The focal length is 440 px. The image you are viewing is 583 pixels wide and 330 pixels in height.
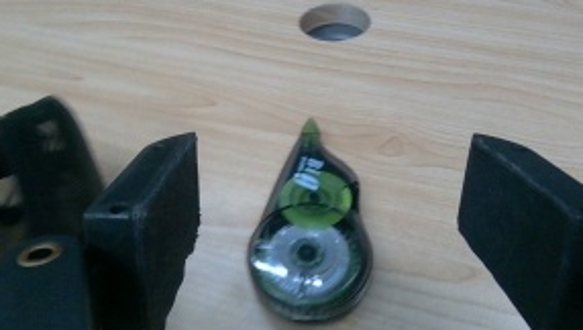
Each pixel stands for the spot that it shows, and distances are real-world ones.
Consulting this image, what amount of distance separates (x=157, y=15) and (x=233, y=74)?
0.339ft

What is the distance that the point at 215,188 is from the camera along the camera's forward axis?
217mm

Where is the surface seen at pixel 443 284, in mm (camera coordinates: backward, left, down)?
(-177, -60, 47)

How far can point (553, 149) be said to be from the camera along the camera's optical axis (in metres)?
0.217

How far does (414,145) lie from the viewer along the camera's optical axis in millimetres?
226

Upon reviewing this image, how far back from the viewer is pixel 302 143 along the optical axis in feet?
0.706

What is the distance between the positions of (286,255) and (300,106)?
103 millimetres

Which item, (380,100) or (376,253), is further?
(380,100)

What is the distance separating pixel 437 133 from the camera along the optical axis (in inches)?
9.07

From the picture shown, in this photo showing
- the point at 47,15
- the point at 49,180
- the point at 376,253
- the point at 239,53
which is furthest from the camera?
the point at 47,15

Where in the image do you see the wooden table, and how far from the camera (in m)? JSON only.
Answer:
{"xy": [518, 76], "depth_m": 0.255}

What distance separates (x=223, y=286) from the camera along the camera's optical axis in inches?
7.22

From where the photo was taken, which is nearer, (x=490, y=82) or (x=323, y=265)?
(x=323, y=265)

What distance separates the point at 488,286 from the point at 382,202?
0.055 m

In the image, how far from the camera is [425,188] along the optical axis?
8.18 inches

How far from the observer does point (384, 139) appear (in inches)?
9.07

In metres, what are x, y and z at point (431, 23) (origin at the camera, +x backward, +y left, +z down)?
(-0.297, -0.095, -0.096)

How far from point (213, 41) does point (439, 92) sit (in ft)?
0.505
